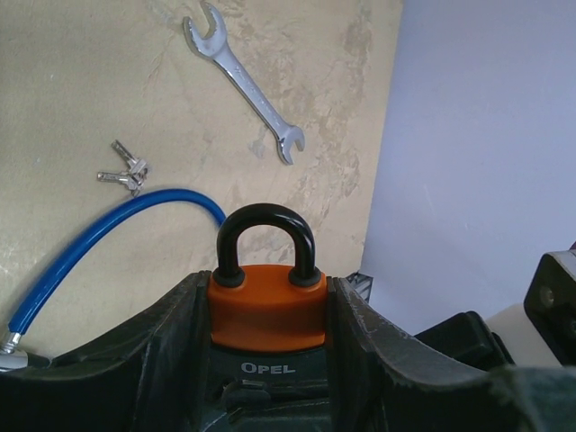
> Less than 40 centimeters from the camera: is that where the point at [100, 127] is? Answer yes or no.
Yes
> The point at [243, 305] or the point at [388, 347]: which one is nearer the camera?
The point at [388, 347]
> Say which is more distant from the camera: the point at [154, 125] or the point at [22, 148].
The point at [154, 125]
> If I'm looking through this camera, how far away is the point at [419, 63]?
71 centimeters
